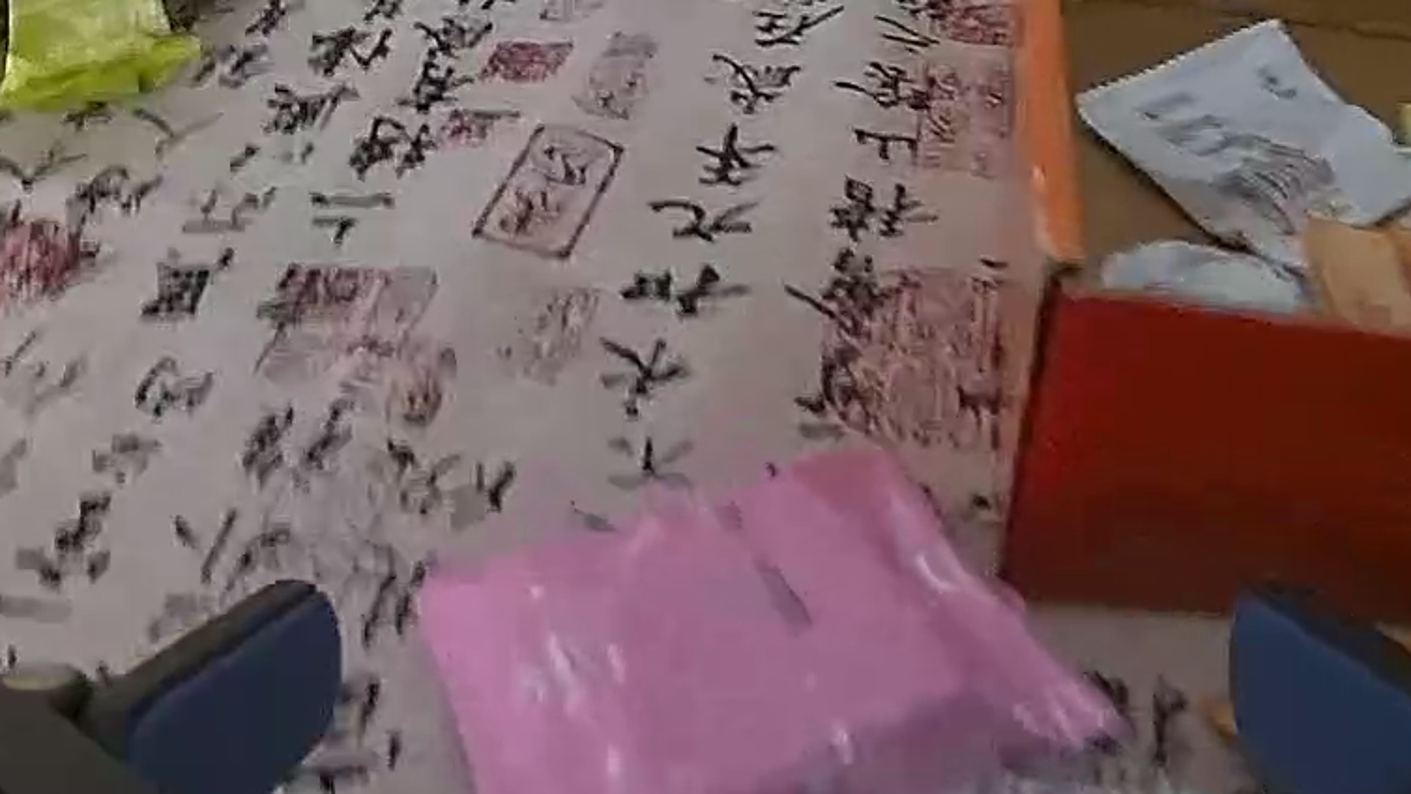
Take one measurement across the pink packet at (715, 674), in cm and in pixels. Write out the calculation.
Physical size ≈ 7.9 cm
Opposite edges: (472, 769), (975, 574)
Apparent size = sqrt((975 - 472)^2 + (769 - 574)^2) = 539 px
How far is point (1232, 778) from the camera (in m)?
0.20
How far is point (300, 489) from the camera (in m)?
0.24
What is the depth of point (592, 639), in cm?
18.9
